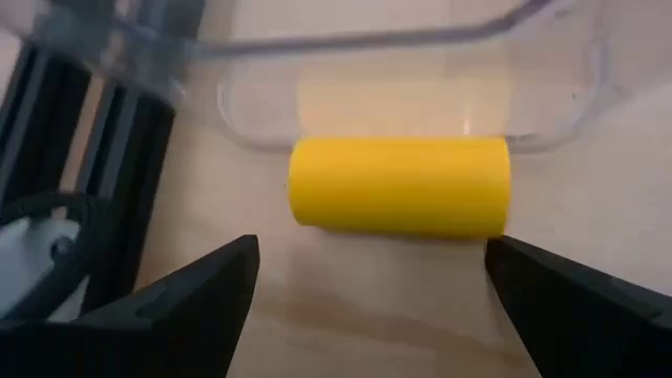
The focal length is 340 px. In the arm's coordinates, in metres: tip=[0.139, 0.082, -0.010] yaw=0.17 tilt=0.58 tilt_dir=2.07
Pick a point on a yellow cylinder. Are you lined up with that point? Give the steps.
Yellow cylinder: pixel (399, 188)
Spot straight below the gripper: (372, 252)
Gap right in the image ≈ 0.011 m
Gap up in the image ≈ 0.016 m
Image right, in the arm's axes = (cos(yaw), sin(yaw)) = (cos(0.17), sin(0.17)) = (0.986, 0.169)
Image up, in the arm's axes = (-sin(yaw), cos(yaw)) = (-0.169, 0.986)
Move = gap right · image right + gap up · image up = 0.011 · (0.986, 0.169) + 0.016 · (-0.169, 0.986) = (0.008, 0.018) m
Target = tip + move = (0.139, 0.082) + (0.008, 0.018) = (0.147, 0.100) m
Distance to move = √(0.008² + 0.018²) = 0.01970 m
Lined up (within 0.02 m)? 0.01970 < 0.02, so yes
